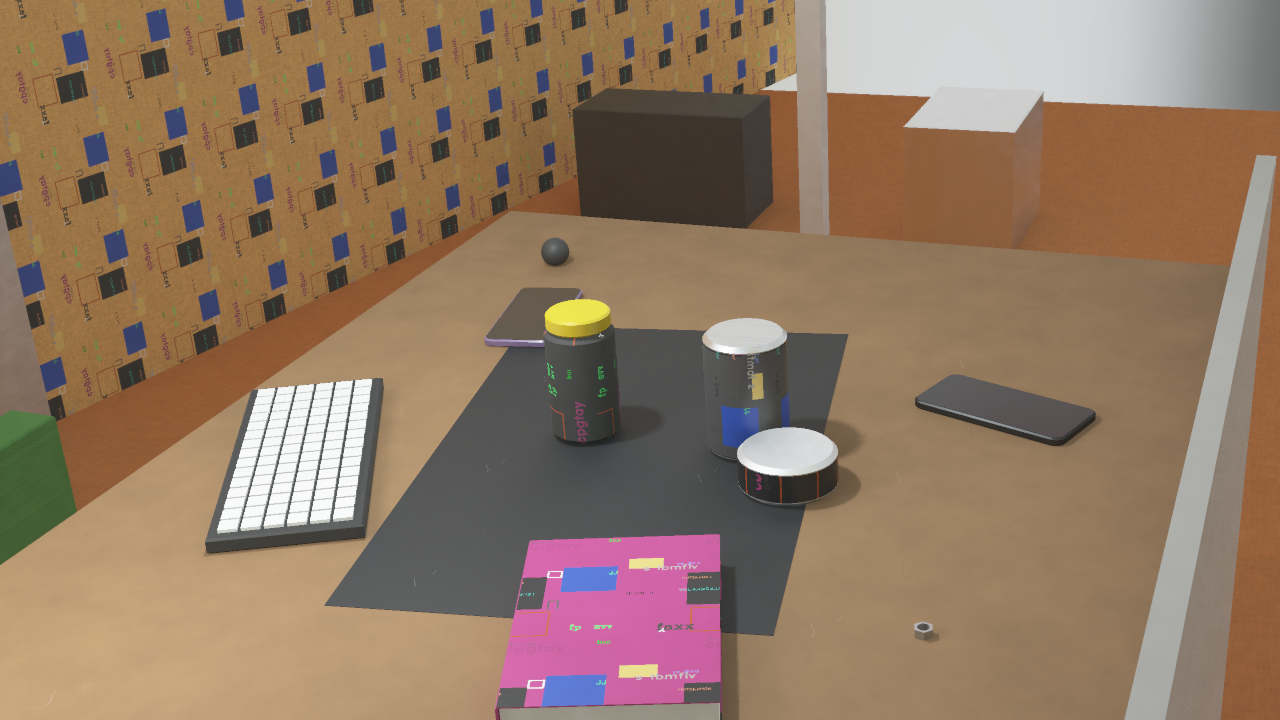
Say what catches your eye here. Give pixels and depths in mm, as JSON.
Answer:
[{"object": "ball", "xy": [555, 251], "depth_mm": 1883}, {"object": "can", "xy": [787, 466], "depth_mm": 1327}]

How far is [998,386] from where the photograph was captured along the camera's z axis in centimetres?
150.5

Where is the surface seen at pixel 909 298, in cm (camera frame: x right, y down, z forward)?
(29.1, -6.7, 174.1)

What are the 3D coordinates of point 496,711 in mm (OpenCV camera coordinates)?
(-95, 232, 1063)

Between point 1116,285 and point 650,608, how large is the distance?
31.94 inches

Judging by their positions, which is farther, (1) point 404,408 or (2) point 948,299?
(2) point 948,299

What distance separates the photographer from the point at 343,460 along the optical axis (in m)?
1.430

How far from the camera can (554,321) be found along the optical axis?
1.423 m

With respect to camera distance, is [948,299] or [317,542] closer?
[317,542]

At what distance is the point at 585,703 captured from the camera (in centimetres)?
105.9

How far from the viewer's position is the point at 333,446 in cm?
145.7

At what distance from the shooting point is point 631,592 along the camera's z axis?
1.181m

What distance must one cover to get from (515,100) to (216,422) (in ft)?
11.473

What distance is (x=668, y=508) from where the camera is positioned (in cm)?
134.7

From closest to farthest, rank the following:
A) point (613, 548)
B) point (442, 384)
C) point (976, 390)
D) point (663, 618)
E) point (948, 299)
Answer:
1. point (663, 618)
2. point (613, 548)
3. point (976, 390)
4. point (442, 384)
5. point (948, 299)

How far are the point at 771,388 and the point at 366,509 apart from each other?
1.180 feet

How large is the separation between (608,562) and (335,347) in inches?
23.67

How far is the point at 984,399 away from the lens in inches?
58.33
